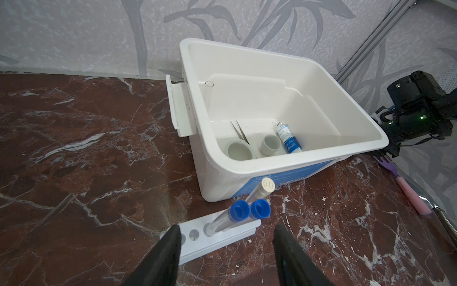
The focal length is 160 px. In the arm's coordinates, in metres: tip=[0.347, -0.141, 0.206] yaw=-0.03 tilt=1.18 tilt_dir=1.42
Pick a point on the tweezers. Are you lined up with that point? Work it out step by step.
Tweezers: pixel (239, 132)
Spot straight below the gripper: (189, 266)
Offset right in the image ≈ 0.091 m
Offset up in the image ≈ 0.263 m
Image right, in the arm's axes = (cos(yaw), sin(yaw)) = (cos(-0.03), sin(-0.03)) = (1.000, -0.030)
Image up, in the arm's axes = (-sin(yaw), cos(yaw)) = (0.030, 1.000)
Move = offset right * image right + offset up * image up = 0.091 * (1.000, -0.030) + 0.263 * (0.030, 1.000) = (0.099, 0.260) m
New position = tip + move = (0.347, -0.141) + (0.099, 0.260) = (0.446, 0.119) m
Length of the move = sqrt(0.099^2 + 0.260^2) = 0.278 m
Lined up (within 0.02 m)? 0.278 >= 0.02, so no
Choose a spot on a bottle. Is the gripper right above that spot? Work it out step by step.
Bottle: pixel (288, 138)
Spot straight below the gripper: (189, 266)
Offset right in the image ≈ 0.218 m
Offset up in the image ≈ 0.255 m
Image right, in the arm's axes = (cos(yaw), sin(yaw)) = (cos(-0.03), sin(-0.03)) = (1.000, -0.030)
Image up, in the arm's axes = (-sin(yaw), cos(yaw)) = (0.030, 1.000)
Move = offset right * image right + offset up * image up = 0.218 * (1.000, -0.030) + 0.255 * (0.030, 1.000) = (0.226, 0.248) m
New position = tip + move = (0.347, -0.141) + (0.226, 0.248) = (0.573, 0.107) m
Length of the move = sqrt(0.226^2 + 0.248^2) = 0.336 m
Lined up (within 0.02 m)? 0.336 >= 0.02, so no
